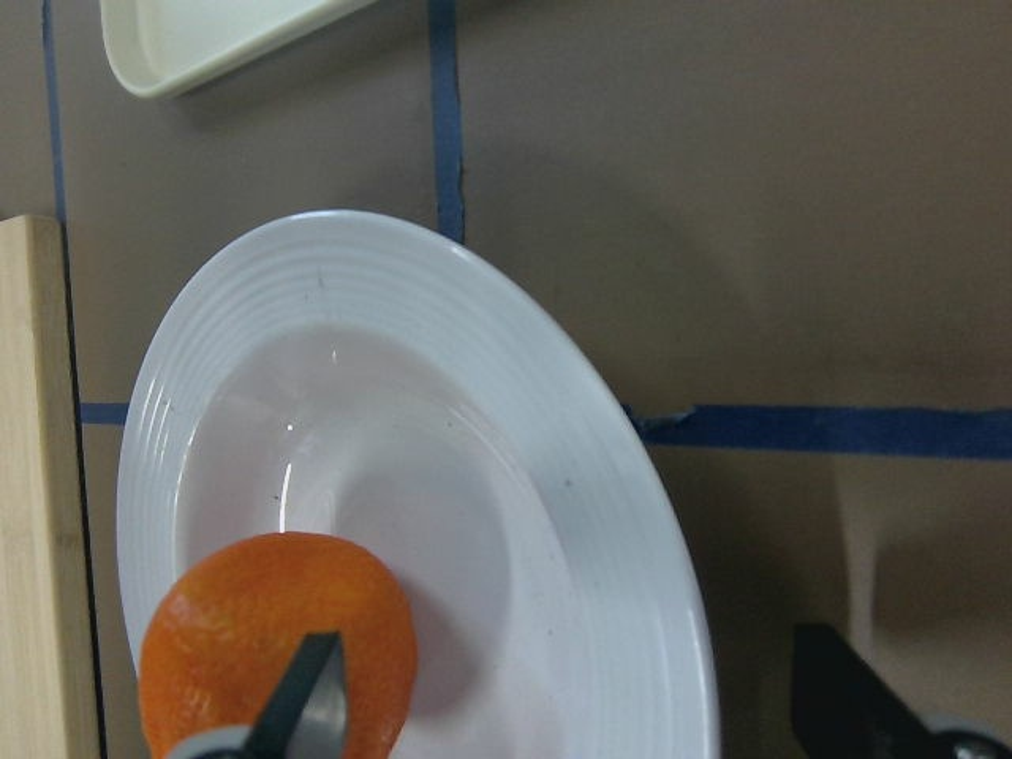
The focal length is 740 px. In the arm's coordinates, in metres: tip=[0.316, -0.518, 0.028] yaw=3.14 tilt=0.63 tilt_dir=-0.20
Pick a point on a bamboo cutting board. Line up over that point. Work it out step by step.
Bamboo cutting board: at (48, 668)
Where the gripper would land: (572, 638)
Offset right in the image ≈ -0.325 m
Offset up in the image ≈ -0.082 m
Image right, in the arm's axes = (cos(yaw), sin(yaw)) = (cos(3.14), sin(3.14)) = (-1.000, 0.002)
Image up, in the arm's axes = (-sin(yaw), cos(yaw)) = (-0.002, -1.000)
Move = offset right × image right + offset up × image up = -0.325 × (-1.000, 0.002) + (-0.082) × (-0.002, -1.000) = (0.325, 0.081) m
New position = tip + move = (0.316, -0.518) + (0.325, 0.081) = (0.641, -0.437) m
Distance to move = √(0.325² + 0.081²) = 0.335 m
Lined up before the move (within 0.02 m)? 0.335 ≥ 0.02, so no
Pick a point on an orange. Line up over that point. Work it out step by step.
Orange: at (226, 631)
Where the gripper would land: (572, 638)
Offset right in the image ≈ -0.079 m
Offset up in the image ≈ -0.002 m
Image right, in the arm's axes = (cos(yaw), sin(yaw)) = (cos(3.14), sin(3.14)) = (-1.000, 0.002)
Image up, in the arm's axes = (-sin(yaw), cos(yaw)) = (-0.002, -1.000)
Move = offset right × image right + offset up × image up = -0.079 × (-1.000, 0.002) + (-0.002) × (-0.002, -1.000) = (0.079, 0.002) m
New position = tip + move = (0.316, -0.518) + (0.079, 0.002) = (0.395, -0.516) m
Distance to move = √(0.079² + 0.002²) = 0.079 m
Lined up before the move (within 0.02 m)? 0.079 ≥ 0.02, so no
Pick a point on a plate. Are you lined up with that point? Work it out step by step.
Plate: at (350, 380)
Where the gripper would land: (572, 638)
Offset right in the image ≈ -0.077 m
Offset up in the image ≈ 0.060 m
Image right, in the arm's axes = (cos(yaw), sin(yaw)) = (cos(3.14), sin(3.14)) = (-1.000, 0.002)
Image up, in the arm's axes = (-sin(yaw), cos(yaw)) = (-0.002, -1.000)
Move = offset right × image right + offset up × image up = -0.077 × (-1.000, 0.002) + 0.060 × (-0.002, -1.000) = (0.077, -0.060) m
New position = tip + move = (0.316, -0.518) + (0.077, -0.060) = (0.393, -0.578) m
Distance to move = √(0.077² + (-0.060)²) = 0.098 m
Lined up (within 0.02 m)? 0.098 ≥ 0.02, so no
